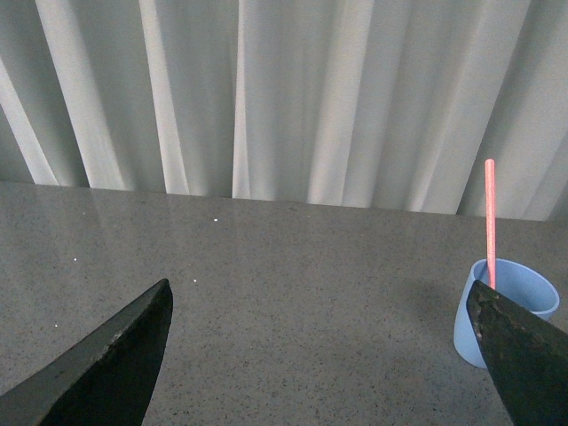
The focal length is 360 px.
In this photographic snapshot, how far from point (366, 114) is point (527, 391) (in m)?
0.54

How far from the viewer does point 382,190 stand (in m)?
0.67

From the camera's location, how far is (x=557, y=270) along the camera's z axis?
0.53 metres

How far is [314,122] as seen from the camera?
610 mm

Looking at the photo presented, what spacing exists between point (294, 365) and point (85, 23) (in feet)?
1.87

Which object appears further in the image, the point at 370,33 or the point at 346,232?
the point at 346,232

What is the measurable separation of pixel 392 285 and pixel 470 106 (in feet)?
1.00

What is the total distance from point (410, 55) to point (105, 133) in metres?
0.53

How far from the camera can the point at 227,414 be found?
0.33 metres

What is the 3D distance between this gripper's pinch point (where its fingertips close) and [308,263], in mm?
430

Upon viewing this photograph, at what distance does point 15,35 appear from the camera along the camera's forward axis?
558 millimetres

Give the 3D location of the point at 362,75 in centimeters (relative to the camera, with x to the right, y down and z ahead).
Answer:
(11.9, -21.5, 53.4)

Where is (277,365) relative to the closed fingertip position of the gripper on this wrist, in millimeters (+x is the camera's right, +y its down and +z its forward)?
(-16, 135, 275)

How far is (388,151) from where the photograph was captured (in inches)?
24.58

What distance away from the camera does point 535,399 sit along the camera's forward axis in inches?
2.98

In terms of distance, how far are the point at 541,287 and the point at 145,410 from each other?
391 mm

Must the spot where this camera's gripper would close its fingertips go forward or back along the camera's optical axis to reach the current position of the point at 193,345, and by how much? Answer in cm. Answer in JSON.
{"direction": "forward", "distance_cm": 29.4}

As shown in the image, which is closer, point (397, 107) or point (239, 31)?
point (239, 31)

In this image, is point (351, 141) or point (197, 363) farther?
point (351, 141)

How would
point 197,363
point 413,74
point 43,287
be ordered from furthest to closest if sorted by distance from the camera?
point 413,74 → point 43,287 → point 197,363

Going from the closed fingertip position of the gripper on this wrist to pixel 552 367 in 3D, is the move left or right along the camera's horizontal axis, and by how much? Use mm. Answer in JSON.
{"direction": "right", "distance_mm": 45}

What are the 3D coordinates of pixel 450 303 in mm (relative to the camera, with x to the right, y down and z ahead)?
(218, 111, 461)

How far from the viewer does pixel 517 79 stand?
540 mm

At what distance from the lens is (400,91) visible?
0.57 meters

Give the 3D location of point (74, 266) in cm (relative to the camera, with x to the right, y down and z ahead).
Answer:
(-30.2, 7.0, 50.8)

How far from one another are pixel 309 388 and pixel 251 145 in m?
0.40

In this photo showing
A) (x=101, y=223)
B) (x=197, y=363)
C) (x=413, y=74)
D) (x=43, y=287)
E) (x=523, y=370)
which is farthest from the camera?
(x=101, y=223)
